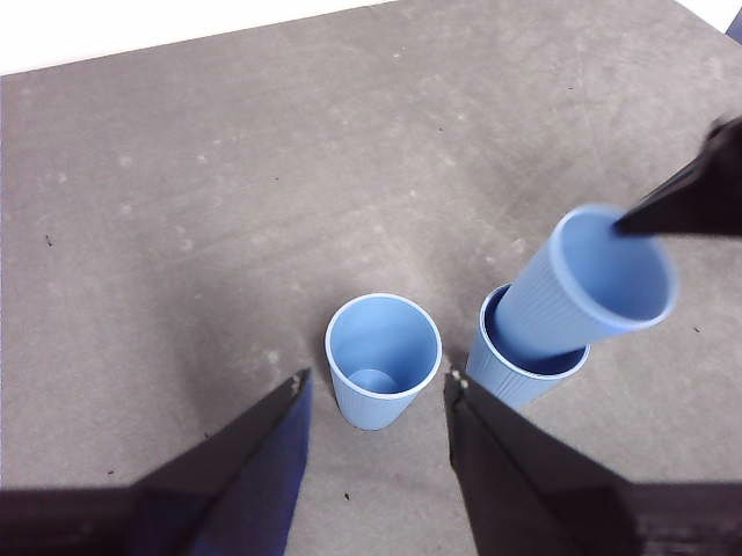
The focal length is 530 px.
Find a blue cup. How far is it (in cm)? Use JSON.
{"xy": [594, 284], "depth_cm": 38.0}
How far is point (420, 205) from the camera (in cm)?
60.3
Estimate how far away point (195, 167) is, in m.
0.60
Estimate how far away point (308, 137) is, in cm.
64.7
